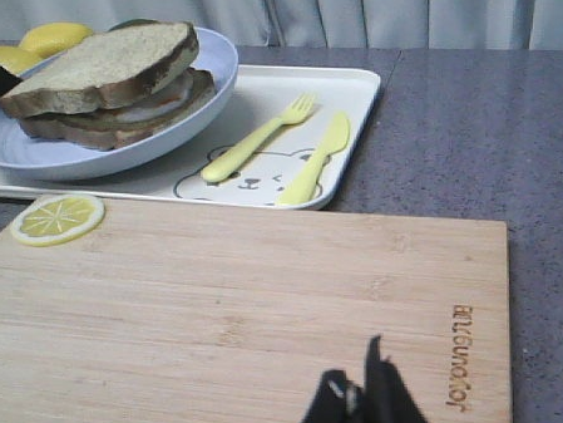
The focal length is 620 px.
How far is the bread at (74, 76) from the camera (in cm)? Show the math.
Real size ≈ 15.3 cm
Endpoints: (8, 91), (197, 51)
Size in pixels = sqrt((197 - 8)^2 + (91 - 51)^2) = 193 px
Distance from the camera = focal length * real size / size in pixels = 620 * 15.3 / 193 = 49.2 cm
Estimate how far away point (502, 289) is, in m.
0.339
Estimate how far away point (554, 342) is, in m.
0.328
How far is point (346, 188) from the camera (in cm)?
46.4
